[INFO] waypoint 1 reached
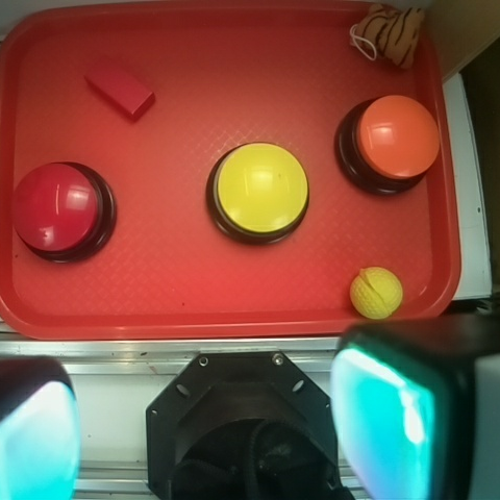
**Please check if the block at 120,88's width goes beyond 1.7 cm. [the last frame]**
Yes.

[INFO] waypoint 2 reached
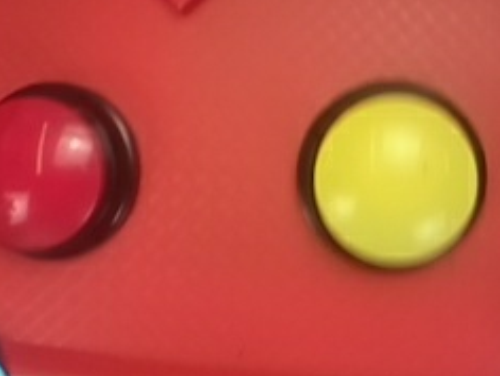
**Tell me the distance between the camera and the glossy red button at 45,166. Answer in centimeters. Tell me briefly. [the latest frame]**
31.6 cm or so.

